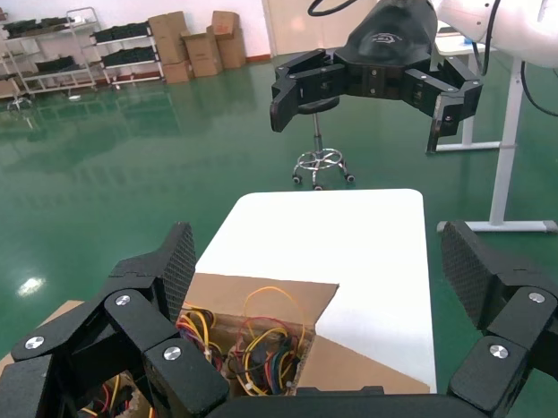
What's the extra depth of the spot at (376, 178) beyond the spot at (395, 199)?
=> 1.36 meters.
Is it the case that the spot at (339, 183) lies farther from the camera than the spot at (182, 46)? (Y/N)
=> N.
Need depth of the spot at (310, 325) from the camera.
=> 0.43 meters.
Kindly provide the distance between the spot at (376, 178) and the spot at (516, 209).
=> 0.82 meters.
